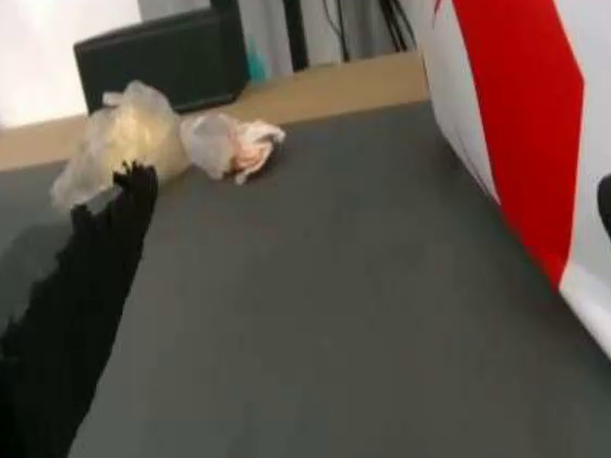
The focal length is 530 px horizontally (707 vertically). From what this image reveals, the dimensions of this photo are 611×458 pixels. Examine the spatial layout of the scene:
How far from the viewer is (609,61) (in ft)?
0.517

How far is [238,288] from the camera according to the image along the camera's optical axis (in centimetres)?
31.6

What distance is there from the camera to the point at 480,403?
0.659 feet

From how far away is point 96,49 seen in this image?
2.342ft

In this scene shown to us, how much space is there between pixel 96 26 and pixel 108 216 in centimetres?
89.8

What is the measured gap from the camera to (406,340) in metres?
0.242

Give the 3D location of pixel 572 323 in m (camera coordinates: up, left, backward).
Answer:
(-0.030, -0.114, -0.221)

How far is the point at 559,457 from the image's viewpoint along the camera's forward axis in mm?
174

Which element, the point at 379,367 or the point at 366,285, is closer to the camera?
the point at 379,367

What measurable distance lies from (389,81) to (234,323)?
42.2 centimetres

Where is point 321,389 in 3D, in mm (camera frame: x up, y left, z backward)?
(-52, -7, -231)

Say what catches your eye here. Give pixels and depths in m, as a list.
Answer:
- black tissue box [158,56]: 0.710 m
- crumpled white tissue [232,143]: 0.462 m

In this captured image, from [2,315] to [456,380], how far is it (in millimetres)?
172

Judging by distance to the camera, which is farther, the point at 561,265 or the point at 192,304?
the point at 192,304

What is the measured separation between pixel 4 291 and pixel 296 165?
1.242ft

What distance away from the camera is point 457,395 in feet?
0.679

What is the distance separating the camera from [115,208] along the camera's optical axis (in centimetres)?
11.1

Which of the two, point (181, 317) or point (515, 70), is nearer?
point (515, 70)
